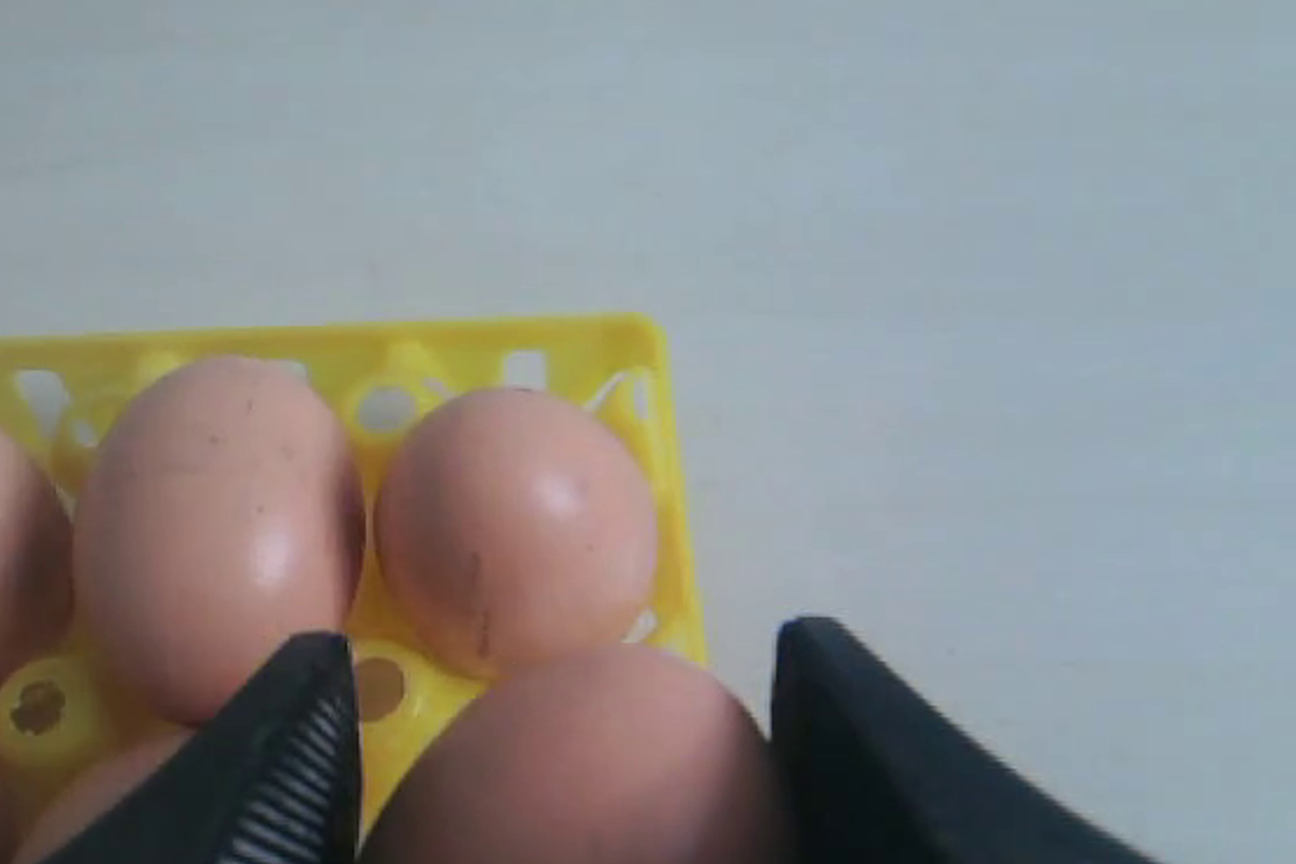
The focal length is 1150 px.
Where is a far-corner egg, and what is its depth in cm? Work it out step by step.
Position in the image: (516, 534)
Opposite edges: (380, 567), (648, 486)
Span in the image = √((648 - 380)² + (567 - 486)²) = 280 px
Physical span ≈ 4.1 cm
Depth = focal length · physical span / span in the image = 1150 · 4.1 / 280 = 16.8 cm
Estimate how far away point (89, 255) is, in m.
0.272
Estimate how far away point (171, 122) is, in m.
0.294
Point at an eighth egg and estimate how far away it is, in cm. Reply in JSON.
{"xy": [562, 834], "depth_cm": 9.4}
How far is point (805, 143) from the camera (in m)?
0.287
